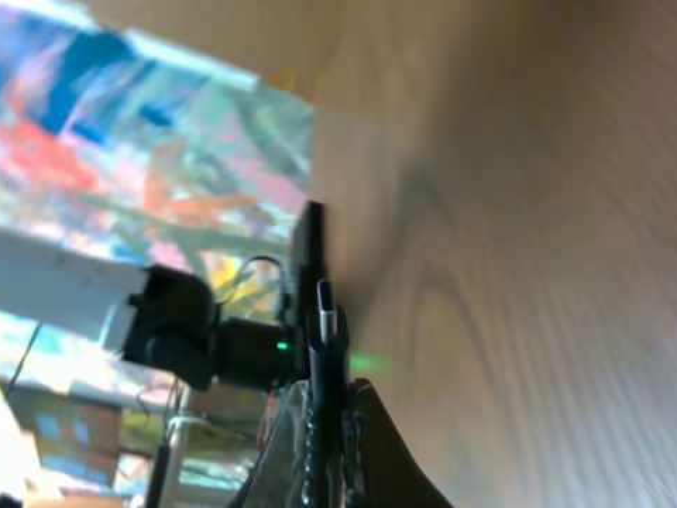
Please report the distance between the lens and point [44, 405]. (in metres) Reply in plain English.
Maybe 1.519 m.

Out of point [131, 431] and point [385, 440], which is closer in? Reply in plain English.
It's point [385, 440].

What margin of depth does point [368, 258] have over point [539, 349] in metres? Reply in plain English.
Something like 0.198 m.

Which lies at a shorter distance from the camera: point [402, 81] or point [58, 33]? Reply in plain English.
Point [402, 81].

If you measured straight from point [368, 258] to point [131, 431] with a ruler, what would you get in metres? Reply in plain English.
1.688 m

